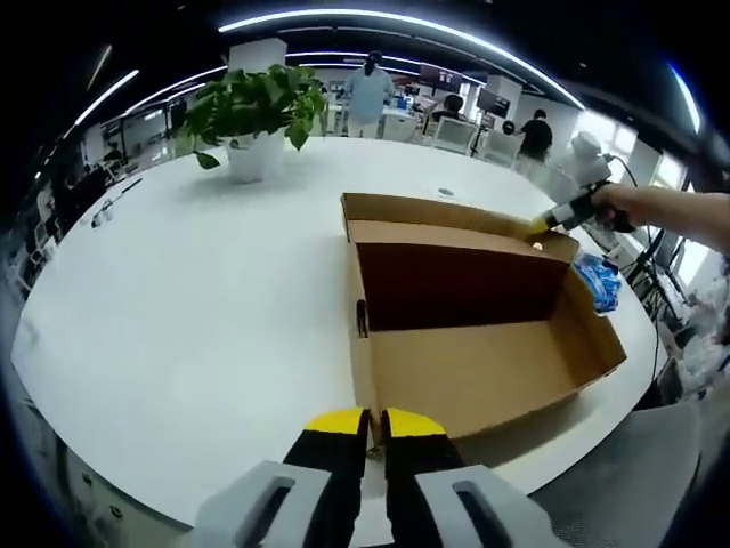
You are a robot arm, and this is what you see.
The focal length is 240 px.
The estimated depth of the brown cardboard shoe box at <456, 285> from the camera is 23 centimeters.
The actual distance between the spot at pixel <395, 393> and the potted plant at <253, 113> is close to 51 centimeters.
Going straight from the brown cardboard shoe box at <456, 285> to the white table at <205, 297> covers 29 centimeters.
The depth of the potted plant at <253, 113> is 31 centimeters.
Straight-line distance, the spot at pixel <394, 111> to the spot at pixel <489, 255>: 354 centimeters.
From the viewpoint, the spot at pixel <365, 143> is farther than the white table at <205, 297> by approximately 58 centimeters.
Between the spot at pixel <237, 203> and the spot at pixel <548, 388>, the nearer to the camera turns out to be the spot at pixel <548, 388>.
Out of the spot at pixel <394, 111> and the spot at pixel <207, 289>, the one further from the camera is the spot at pixel <394, 111>.
